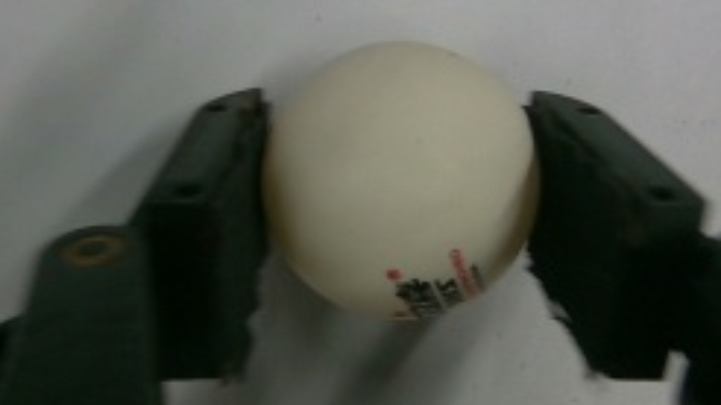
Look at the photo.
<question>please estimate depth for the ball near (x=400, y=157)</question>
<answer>I'd estimate 7.5 cm.</answer>
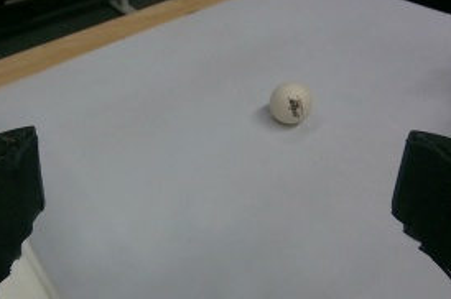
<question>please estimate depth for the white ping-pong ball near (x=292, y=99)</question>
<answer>I'd estimate 32.9 cm.</answer>
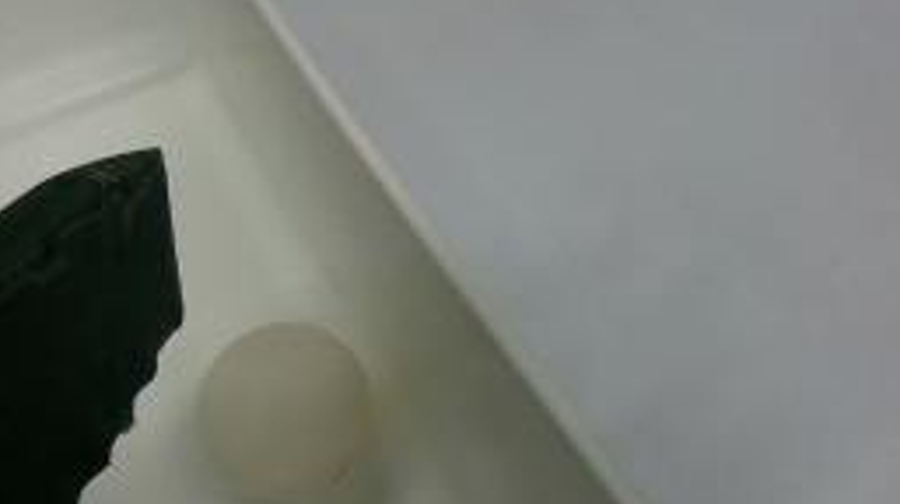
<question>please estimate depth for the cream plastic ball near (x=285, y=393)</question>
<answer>I'd estimate 18.6 cm.</answer>
